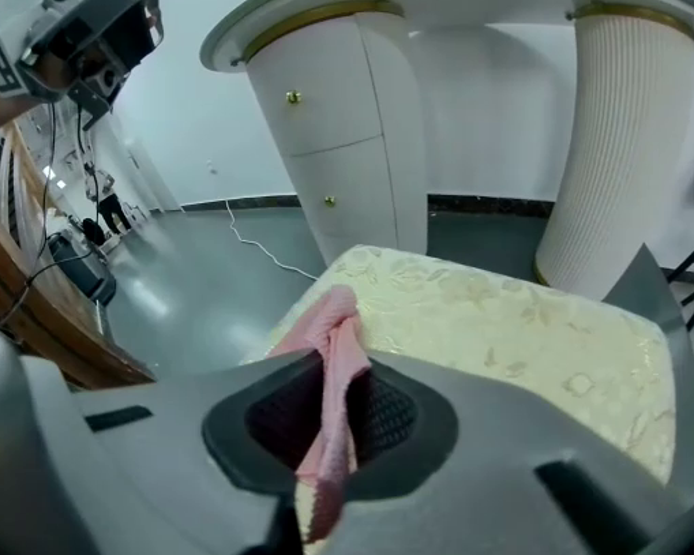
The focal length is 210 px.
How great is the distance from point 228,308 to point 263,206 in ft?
2.872

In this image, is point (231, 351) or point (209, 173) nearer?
point (231, 351)

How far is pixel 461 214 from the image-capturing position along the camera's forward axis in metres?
0.856

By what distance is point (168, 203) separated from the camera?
2.126m

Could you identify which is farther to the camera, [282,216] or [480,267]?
[282,216]

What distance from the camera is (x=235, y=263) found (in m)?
1.026

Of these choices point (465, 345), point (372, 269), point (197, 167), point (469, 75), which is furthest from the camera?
point (197, 167)

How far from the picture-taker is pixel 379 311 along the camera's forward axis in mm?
160

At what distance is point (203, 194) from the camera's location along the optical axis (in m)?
1.609

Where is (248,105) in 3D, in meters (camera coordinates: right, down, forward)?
(-0.531, -0.920, 0.801)

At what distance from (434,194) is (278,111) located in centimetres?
77.6

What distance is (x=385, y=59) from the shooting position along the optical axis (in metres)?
0.238

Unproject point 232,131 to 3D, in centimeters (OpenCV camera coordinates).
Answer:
(-71.7, -89.6, 96.6)

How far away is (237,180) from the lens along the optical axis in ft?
4.265

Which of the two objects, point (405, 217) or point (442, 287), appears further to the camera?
point (405, 217)

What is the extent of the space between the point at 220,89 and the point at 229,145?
1.222ft

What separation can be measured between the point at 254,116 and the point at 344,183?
95.5cm

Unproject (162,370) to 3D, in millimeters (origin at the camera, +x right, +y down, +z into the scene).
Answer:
(-785, 439, 682)

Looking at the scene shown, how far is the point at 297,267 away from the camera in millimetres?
880

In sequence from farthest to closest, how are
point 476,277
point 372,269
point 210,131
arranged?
1. point 210,131
2. point 372,269
3. point 476,277

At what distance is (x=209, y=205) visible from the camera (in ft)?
5.533

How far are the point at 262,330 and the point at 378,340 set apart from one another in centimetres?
69.1

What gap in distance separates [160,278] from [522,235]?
2091 millimetres
